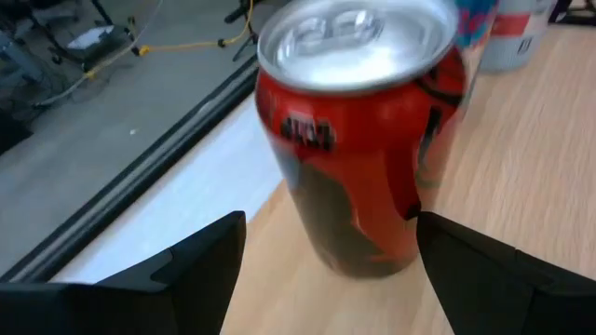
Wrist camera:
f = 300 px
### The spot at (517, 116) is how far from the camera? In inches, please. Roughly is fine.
8 in

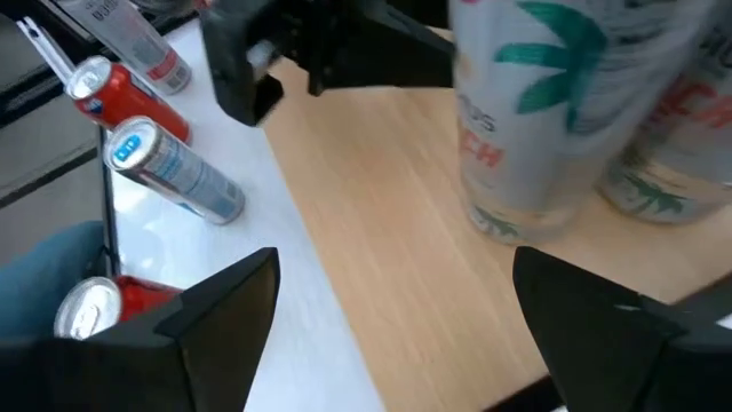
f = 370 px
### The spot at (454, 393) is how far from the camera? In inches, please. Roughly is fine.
7 in

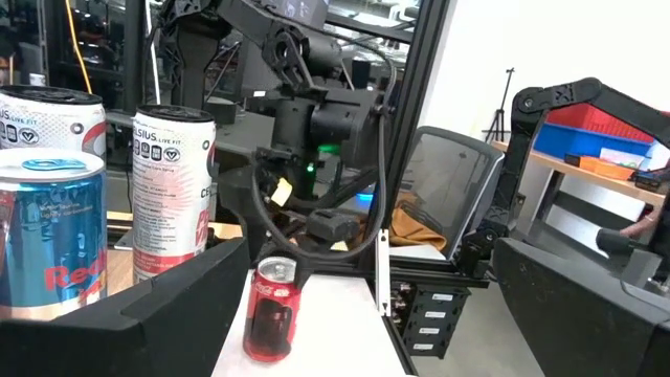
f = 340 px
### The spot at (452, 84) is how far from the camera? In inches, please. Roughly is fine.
132 in

